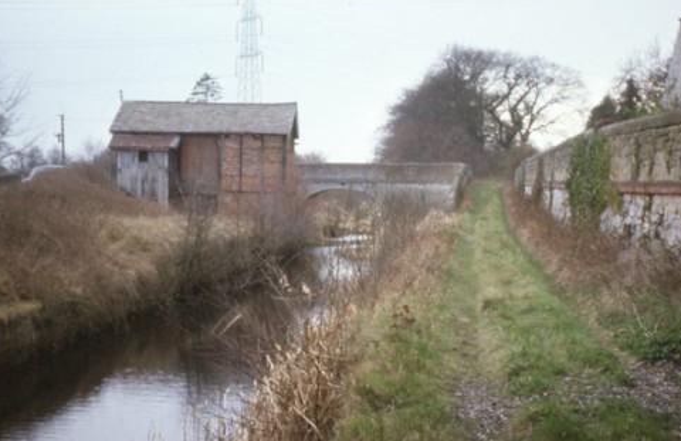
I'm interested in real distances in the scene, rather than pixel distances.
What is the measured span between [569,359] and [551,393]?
0.98 m

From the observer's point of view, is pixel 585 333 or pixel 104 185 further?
pixel 104 185

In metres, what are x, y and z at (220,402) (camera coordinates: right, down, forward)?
(-1.60, 2.43, 9.30)

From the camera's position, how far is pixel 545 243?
15690 mm

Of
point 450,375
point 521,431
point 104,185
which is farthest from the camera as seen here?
point 104,185

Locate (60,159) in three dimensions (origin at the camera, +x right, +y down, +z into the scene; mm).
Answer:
(-24572, -5341, 61603)

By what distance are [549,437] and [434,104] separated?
55466 mm

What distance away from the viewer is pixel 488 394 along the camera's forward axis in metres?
6.48

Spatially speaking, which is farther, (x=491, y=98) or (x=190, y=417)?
(x=491, y=98)

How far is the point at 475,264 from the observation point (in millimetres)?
15367

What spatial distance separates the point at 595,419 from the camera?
17.1 feet

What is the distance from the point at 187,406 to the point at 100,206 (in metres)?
13.3

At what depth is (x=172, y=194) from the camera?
3284 cm

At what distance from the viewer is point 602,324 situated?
8146mm

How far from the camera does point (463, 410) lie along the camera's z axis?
6.08 m

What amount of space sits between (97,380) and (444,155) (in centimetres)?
4777

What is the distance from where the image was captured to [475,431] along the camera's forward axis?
18.2ft

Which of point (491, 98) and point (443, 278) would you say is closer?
point (443, 278)

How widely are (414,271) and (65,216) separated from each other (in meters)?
9.92

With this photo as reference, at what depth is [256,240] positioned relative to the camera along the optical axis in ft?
76.2

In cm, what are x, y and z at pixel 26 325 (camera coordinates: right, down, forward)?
(-569, 190, 1264)

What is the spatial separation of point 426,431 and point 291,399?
1.50 metres

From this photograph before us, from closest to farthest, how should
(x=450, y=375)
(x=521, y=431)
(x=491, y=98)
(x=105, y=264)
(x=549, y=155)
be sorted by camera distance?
1. (x=521, y=431)
2. (x=450, y=375)
3. (x=105, y=264)
4. (x=549, y=155)
5. (x=491, y=98)
